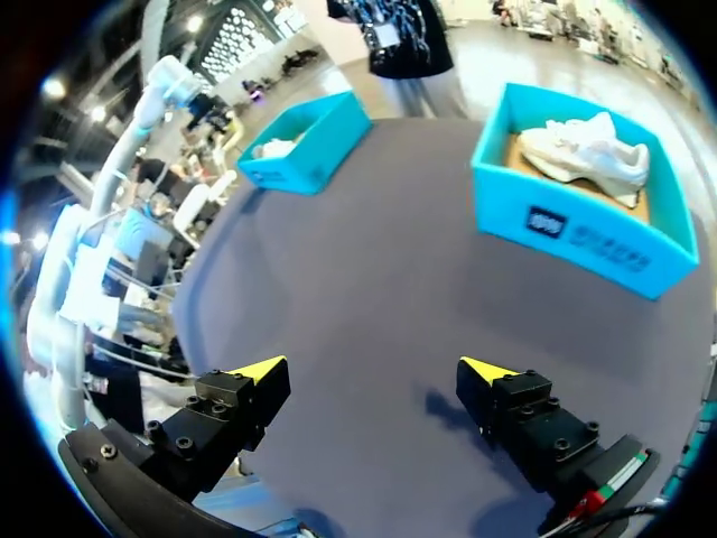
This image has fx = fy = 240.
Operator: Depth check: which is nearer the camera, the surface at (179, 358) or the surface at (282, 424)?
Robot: surface at (282, 424)
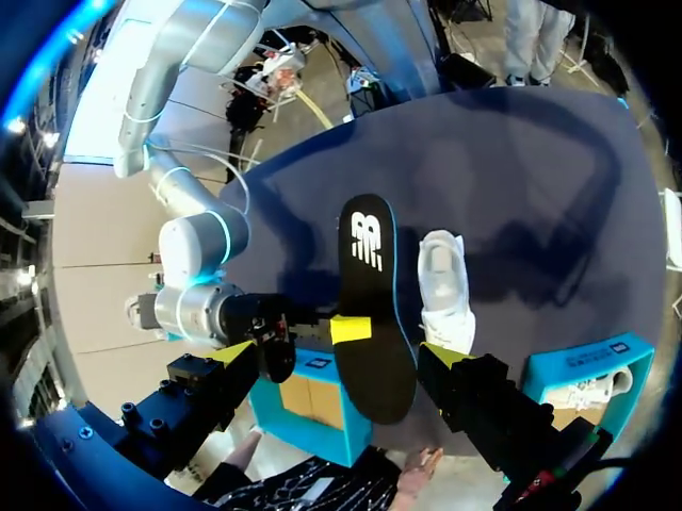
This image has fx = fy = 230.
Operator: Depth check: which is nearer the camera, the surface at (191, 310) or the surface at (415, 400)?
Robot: surface at (191, 310)
